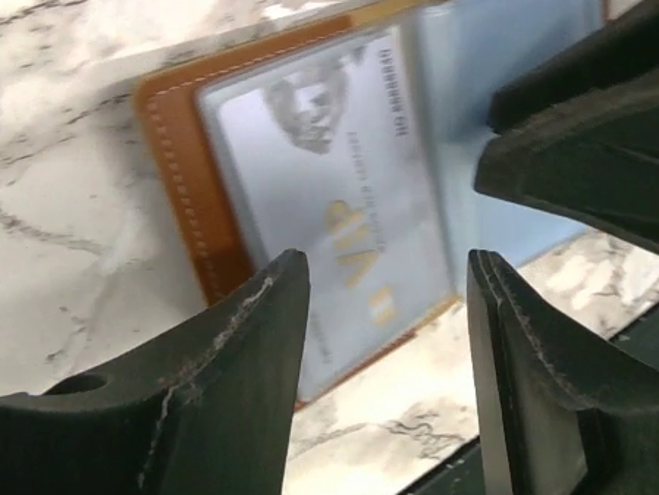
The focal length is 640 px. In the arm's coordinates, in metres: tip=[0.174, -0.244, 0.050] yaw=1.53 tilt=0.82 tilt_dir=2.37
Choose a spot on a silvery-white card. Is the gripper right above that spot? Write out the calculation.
Silvery-white card: at (317, 131)
Going straight down, the gripper lands at: (331, 228)
Offset right in the image ≈ -0.003 m
Offset up in the image ≈ 0.027 m
Image right, in the arm's axes = (cos(yaw), sin(yaw)) = (cos(1.53), sin(1.53)) = (0.041, 0.999)
Image up, in the arm's axes = (-sin(yaw), cos(yaw)) = (-0.999, 0.041)
Move = offset right * image right + offset up * image up = -0.003 * (0.041, 0.999) + 0.027 * (-0.999, 0.041) = (-0.027, -0.002) m
Goal = tip + move = (0.174, -0.244) + (-0.027, -0.002) = (0.147, -0.246) m
Length of the move = sqrt((-0.027)^2 + (-0.002)^2) = 0.027 m
Lined up (within 0.02 m)? 0.027 >= 0.02, so no
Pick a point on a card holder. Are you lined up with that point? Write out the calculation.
Card holder: at (257, 153)
Going straight down, the gripper lands at: (331, 228)
Offset right in the image ≈ -0.020 m
Offset up in the image ≈ 0.024 m
Image right, in the arm's axes = (cos(yaw), sin(yaw)) = (cos(1.53), sin(1.53)) = (0.041, 0.999)
Image up, in the arm's axes = (-sin(yaw), cos(yaw)) = (-0.999, 0.041)
Move = offset right * image right + offset up * image up = -0.020 * (0.041, 0.999) + 0.024 * (-0.999, 0.041) = (-0.025, -0.019) m
Goal = tip + move = (0.174, -0.244) + (-0.025, -0.019) = (0.149, -0.263) m
Length of the move = sqrt((-0.025)^2 + (-0.019)^2) = 0.031 m
Lined up (within 0.02 m)? 0.031 >= 0.02, so no
